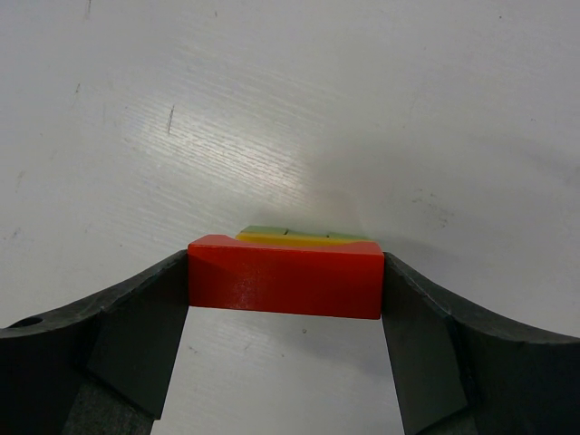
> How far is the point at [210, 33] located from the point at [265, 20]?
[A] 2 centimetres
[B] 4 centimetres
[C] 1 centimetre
[B]
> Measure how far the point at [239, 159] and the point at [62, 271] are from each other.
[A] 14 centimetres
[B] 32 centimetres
[A]
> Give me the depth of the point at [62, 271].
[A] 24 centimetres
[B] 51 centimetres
[A]
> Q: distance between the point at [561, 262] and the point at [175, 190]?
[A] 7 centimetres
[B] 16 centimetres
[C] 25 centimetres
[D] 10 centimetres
[C]
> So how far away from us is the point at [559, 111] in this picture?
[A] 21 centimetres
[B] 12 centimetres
[A]
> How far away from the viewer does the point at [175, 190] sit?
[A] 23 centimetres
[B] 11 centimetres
[A]
